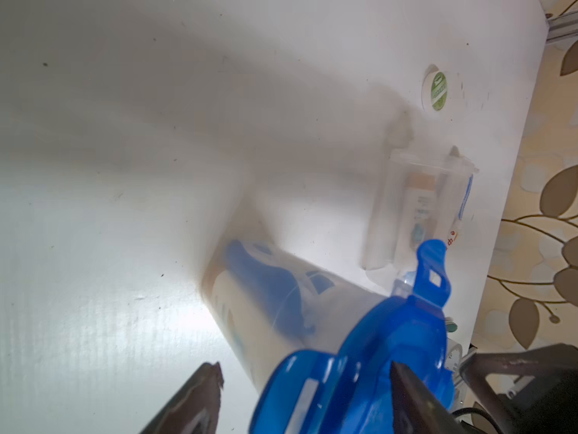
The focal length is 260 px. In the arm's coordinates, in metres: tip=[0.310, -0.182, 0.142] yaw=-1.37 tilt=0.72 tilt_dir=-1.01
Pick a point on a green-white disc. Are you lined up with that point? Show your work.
Green-white disc: pixel (437, 90)
Where the gripper would land if it went straight down: (303, 375)
Gap right in the image ≈ 0.300 m
Gap up in the image ≈ 0.153 m
Image right, in the arm's axes = (cos(yaw), sin(yaw)) = (cos(-1.37), sin(-1.37)) = (0.199, -0.980)
Image up, in the arm's axes = (-sin(yaw), cos(yaw)) = (0.980, 0.199)
Move = gap right × image right + gap up × image up = 0.300 × (0.199, -0.980) + 0.153 × (0.980, 0.199) = (0.210, -0.264) m
Target = tip + move = (0.310, -0.182) + (0.210, -0.264) = (0.520, -0.446) m
Distance to move = √(0.210² + (-0.264)²) = 0.337 m
Lined up (within 0.02 m)? 0.337 ≥ 0.02, so no
